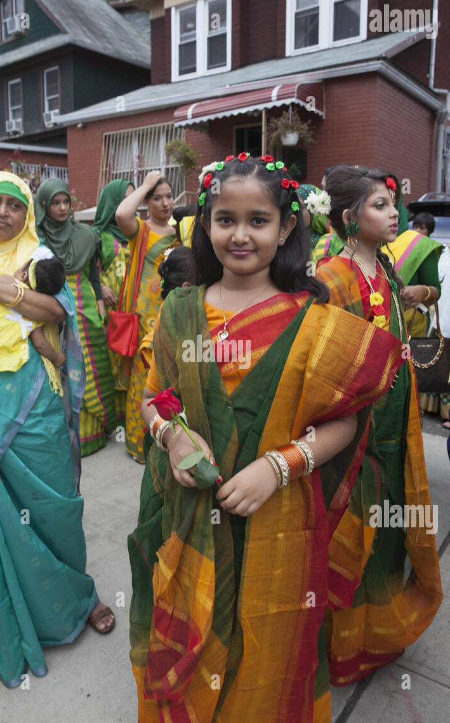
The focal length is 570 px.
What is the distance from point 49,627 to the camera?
220 cm

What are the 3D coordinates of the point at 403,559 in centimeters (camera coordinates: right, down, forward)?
(69, 77, 221)

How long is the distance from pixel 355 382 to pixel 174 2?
14.4m

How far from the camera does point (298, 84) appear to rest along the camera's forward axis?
9141mm

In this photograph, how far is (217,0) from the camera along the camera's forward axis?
12607 mm

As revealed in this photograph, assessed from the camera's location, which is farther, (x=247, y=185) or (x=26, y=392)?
(x=26, y=392)

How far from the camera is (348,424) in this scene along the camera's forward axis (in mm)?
1431

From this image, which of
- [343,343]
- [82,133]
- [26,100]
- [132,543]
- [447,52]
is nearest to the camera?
[343,343]

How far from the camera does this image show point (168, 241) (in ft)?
13.5

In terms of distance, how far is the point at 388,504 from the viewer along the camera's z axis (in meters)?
2.16

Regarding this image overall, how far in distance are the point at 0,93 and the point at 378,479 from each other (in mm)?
21021

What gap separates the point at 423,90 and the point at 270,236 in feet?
36.1

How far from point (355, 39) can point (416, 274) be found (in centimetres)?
969

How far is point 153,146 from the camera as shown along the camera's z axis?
42.5ft

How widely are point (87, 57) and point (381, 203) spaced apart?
17.6 metres

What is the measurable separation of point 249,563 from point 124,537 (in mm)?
1964

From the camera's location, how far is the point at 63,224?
4060 millimetres

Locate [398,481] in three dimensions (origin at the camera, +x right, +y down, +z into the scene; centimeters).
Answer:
(68, 47, 222)

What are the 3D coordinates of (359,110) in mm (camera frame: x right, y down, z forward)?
(2220, -4138, 9619)

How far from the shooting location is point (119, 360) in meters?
4.56

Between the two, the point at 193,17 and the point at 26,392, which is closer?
the point at 26,392

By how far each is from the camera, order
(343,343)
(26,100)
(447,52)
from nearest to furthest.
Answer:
(343,343), (447,52), (26,100)
